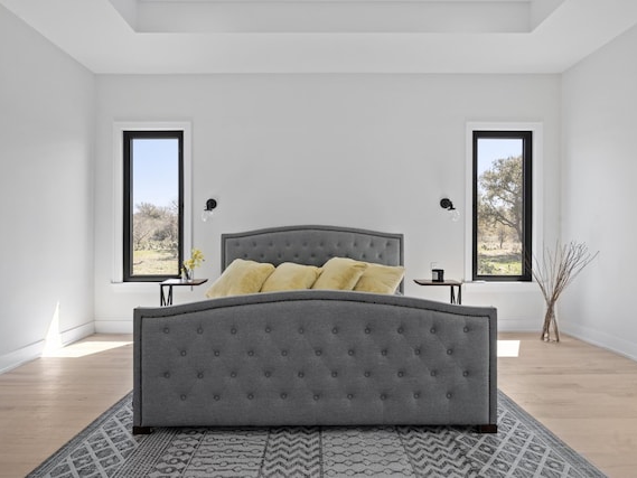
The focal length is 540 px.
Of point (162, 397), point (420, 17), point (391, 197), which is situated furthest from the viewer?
point (391, 197)

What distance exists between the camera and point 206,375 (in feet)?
9.02

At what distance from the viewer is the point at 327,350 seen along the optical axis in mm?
2762

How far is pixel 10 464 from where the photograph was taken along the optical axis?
2467mm

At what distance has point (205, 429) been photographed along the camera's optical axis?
2879 mm

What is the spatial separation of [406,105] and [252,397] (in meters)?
4.10

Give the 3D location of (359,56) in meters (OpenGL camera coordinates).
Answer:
(0.41, 1.81, -5.32)

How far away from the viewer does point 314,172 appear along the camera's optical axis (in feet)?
19.3

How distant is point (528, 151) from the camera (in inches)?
238

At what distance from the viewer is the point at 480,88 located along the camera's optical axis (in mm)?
5897

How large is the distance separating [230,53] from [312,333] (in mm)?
3469

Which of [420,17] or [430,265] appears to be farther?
[430,265]

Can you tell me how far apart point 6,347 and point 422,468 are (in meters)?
3.52

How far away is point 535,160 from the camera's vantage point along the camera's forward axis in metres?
5.97

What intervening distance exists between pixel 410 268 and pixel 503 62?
2.35m

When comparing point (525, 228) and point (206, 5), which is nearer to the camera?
point (206, 5)

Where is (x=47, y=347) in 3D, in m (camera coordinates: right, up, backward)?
(-2.47, -0.99, -4.89)

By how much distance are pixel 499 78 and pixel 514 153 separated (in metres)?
0.85

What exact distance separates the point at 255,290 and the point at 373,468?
2.52 metres

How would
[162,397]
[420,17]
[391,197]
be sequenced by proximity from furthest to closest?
1. [391,197]
2. [420,17]
3. [162,397]

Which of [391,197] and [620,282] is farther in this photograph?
[391,197]

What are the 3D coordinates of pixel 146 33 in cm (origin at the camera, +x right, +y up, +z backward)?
(-153, 183, -475)

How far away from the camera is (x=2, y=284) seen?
4254 millimetres
